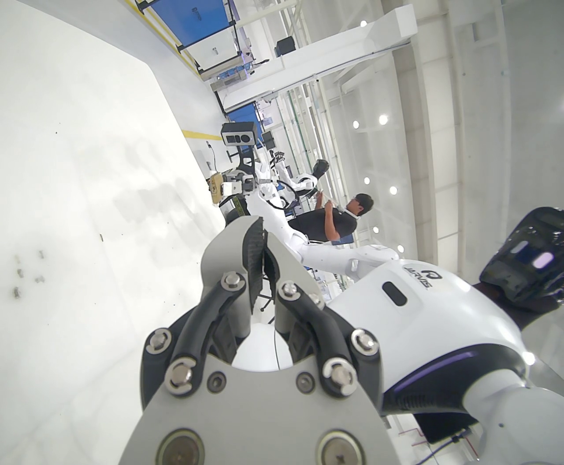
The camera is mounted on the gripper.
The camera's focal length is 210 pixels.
Query: Please report the distance between the lens and the spot at x=134, y=31. Reply in plain English.
Result: Roughly 2.07 m.
Query: If you stretched a string from the spot at x=164, y=291 straight to the spot at x=436, y=203, how long would it be? Reply in plain English.
Result: About 4.47 m apart.
Query: From where the camera stands, is the spot at x=233, y=97 or the spot at x=413, y=407 closer? Reply in plain English.
Result: The spot at x=413, y=407.
Query: Looking at this photo, what's the depth of the spot at x=116, y=105? Reply in plain English.
Result: Maybe 0.41 m.
Query: Find the depth of the spot at x=436, y=203. Reply in plain English.
Result: Roughly 3.51 m from the viewpoint.
